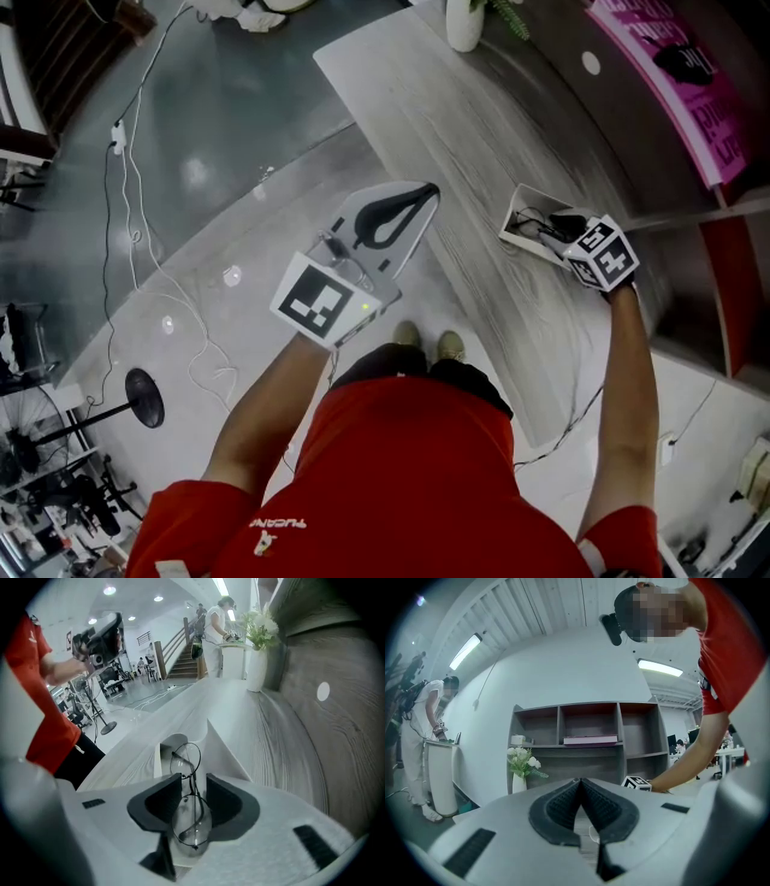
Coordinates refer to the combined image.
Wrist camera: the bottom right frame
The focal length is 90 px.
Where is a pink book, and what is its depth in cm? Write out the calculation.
Location: (589, 740)
Opposite edges: (563, 741), (617, 738)
Size in the image = √((617 - 563)² + (741 - 738)²) = 54 px
True size ≈ 23.9 cm
Distance from the camera = focal length · true size / size in the image = 90 · 23.9 / 54 = 39.8 cm
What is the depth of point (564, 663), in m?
0.735
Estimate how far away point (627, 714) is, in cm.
53.7
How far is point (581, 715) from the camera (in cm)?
56.8
